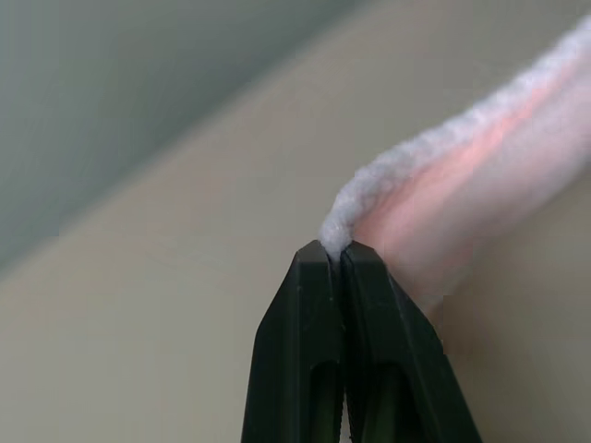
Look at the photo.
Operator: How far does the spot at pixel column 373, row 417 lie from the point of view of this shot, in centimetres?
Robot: 6.1cm
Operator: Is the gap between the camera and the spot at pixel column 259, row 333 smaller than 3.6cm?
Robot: no
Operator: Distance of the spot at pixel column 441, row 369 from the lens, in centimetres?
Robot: 5.9cm
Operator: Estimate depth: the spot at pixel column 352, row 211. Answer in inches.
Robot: 3.5in
